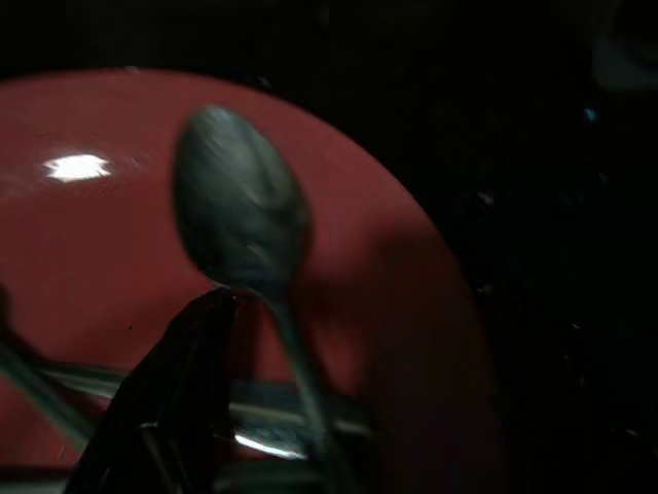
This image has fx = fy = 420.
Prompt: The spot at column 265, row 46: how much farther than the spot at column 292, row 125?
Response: The spot at column 265, row 46 sits 7.2 cm further back.

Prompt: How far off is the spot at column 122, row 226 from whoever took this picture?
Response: Roughly 12.7 cm from the viewpoint.

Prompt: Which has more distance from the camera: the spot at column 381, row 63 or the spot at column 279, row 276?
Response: That would be the spot at column 381, row 63.

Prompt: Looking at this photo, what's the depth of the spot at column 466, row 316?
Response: Around 11.2 cm.

